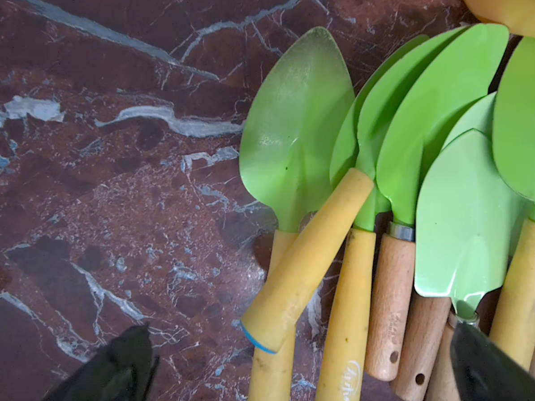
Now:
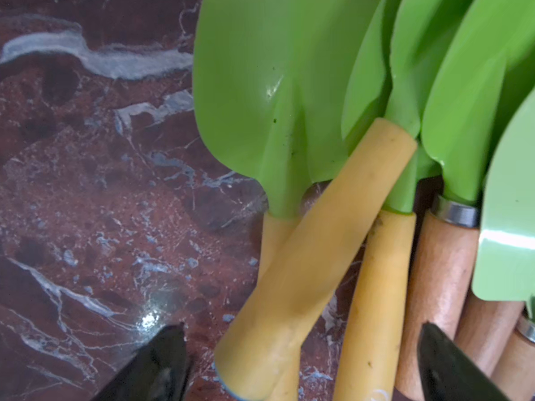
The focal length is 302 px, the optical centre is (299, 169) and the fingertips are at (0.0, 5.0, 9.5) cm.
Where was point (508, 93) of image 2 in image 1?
[425, 159]
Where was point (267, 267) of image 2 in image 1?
[277, 264]
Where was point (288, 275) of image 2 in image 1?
[295, 259]
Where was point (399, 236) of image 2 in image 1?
[365, 246]
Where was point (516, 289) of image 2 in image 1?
[444, 288]
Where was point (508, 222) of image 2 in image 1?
[432, 235]
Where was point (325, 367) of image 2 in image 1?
[310, 374]
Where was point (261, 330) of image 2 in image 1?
[277, 296]
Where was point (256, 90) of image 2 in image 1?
[278, 148]
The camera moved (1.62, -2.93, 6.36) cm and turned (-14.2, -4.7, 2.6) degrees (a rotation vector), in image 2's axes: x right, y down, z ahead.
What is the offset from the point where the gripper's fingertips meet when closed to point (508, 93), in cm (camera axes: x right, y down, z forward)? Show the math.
Same point in image 1: (425, 159)
Lens distortion: small
Corrected for the turn = (425, 159) rotated by (14.2, 4.7, -2.6) degrees = (459, 73)
Disparity in x = 459 - 508 = -49 px
Pixels from centre = 459 - 299 = 160 px
Depth = (focal length * move right - pixels from centre * move ahead) / disparity = (302 * 1.62 - 160 * 6.36) / (-49) = (489.24 - 1017.6) / (-49) = -528.36 / (-49) = 10.8 cm
Right of the camera ≈ 7.5 cm
Down from the camera ≈ -2.5 cm
From the fingertips = (right, down, depth) - fingertips = (7.5, -2.5, 10.8) - (0.0, 5.0, 9.5) = (7.5, -7.5, 1.3) cm
Would closing now pinch that exact spot? no
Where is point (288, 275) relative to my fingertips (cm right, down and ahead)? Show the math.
Same point in image 1: (295, 259)
Lens distortion: small
Corrected for the turn = (295, 259) rotated by (14.2, 4.7, -2.6) degrees = (322, 181)
Disparity in y = 181 - 275 = -94 px
Pixels from centre = 181 - 169 = 12 px
Depth = (focal length * move down - pixels from centre * move ahead) / disparity = (302 * (-2.93) - 12 * 6.36) / (-94) = (-884.86 - 76.32) / (-94) = -961.18 / (-94) = 10.2 cm
Right of the camera ≈ -0.4 cm
Down from the camera ≈ 3.3 cm
From the fingertips = (right, down, depth) - fingertips = (-0.4, 3.3, 10.2) - (0.0, 5.0, 9.5) = (-0.4, -1.7, 0.7) cm
Would closing now pinch that exact spot? maybe
